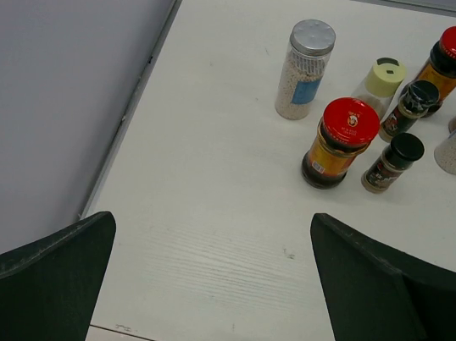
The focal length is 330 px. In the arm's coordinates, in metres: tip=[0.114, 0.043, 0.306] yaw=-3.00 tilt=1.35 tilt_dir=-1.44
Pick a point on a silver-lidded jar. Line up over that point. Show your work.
Silver-lidded jar: pixel (304, 70)
Spot straight below the gripper: (218, 298)
Error right in the image ≈ 0.113 m
Error up in the image ≈ 0.277 m
Image right, in the arm's axes = (cos(yaw), sin(yaw)) = (cos(-3.00), sin(-3.00)) = (-0.990, -0.141)
Image up, in the arm's axes = (-sin(yaw), cos(yaw)) = (0.141, -0.990)
Move = error right * image right + error up * image up = 0.113 * (-0.990, -0.141) + 0.277 * (0.141, -0.990) = (-0.073, -0.290) m
New position = tip + move = (0.114, 0.043) + (-0.073, -0.290) = (0.041, -0.247) m
Length of the move = sqrt((-0.073)^2 + (-0.290)^2) = 0.299 m
Lined up already (within 0.02 m)? 0.299 >= 0.02, so no
